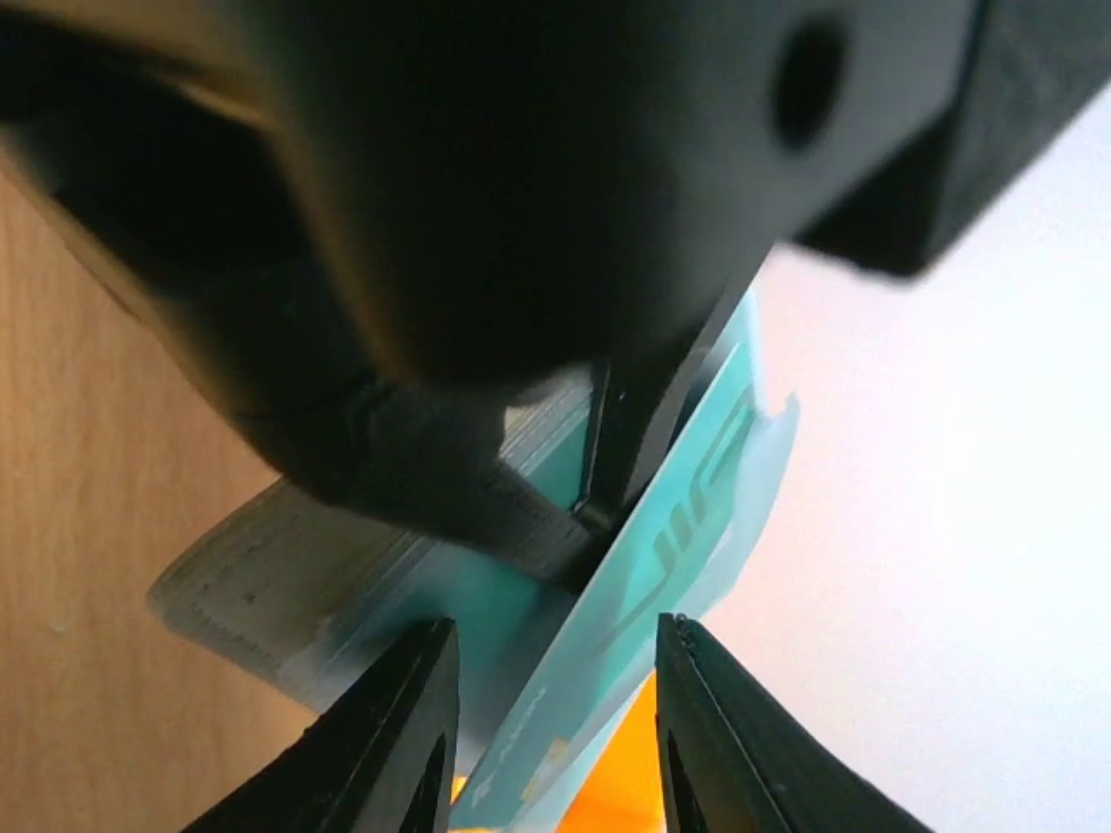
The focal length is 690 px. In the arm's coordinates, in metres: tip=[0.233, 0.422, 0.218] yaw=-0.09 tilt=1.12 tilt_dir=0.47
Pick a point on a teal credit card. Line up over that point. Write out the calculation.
Teal credit card: at (677, 556)
Spot straight below the gripper: (495, 642)
Offset right in the image ≈ 0.035 m
Offset up in the image ≈ 0.009 m
Image right, in the arm's axes = (cos(yaw), sin(yaw)) = (cos(-0.09), sin(-0.09)) = (0.996, -0.090)
Image up, in the arm's axes = (-sin(yaw), cos(yaw)) = (0.090, 0.996)
Move = offset right · image right + offset up · image up = 0.035 · (0.996, -0.090) + 0.009 · (0.090, 0.996) = (0.036, 0.006) m
Target = tip + move = (0.233, 0.422) + (0.036, 0.006) = (0.269, 0.428) m
Length of the move = √(0.036² + 0.006²) = 0.036 m
Lined up already (within 0.02 m)? 0.036 ≥ 0.02, so no
